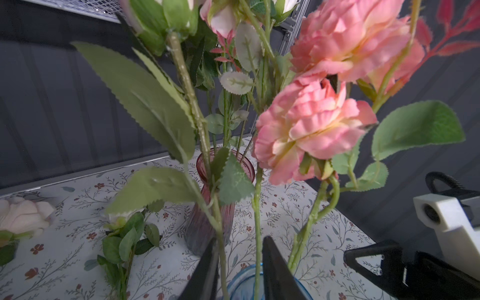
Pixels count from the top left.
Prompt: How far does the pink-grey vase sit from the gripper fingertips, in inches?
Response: 10.3

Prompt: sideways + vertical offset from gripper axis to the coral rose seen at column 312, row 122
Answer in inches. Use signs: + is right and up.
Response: [1.6, 2.3]

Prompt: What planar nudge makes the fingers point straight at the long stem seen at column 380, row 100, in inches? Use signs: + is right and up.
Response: [3.5, 2.6]

